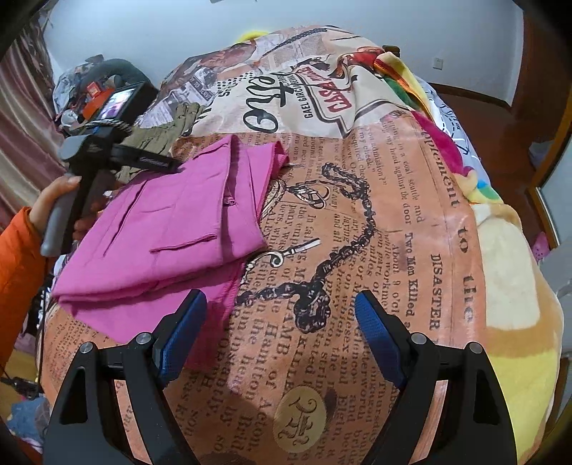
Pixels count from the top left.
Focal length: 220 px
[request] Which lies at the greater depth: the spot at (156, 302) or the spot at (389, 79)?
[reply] It's the spot at (389, 79).
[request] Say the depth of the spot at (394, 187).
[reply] About 20.8 cm from the camera.
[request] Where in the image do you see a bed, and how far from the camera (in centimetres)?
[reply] (357, 250), 16.5 cm
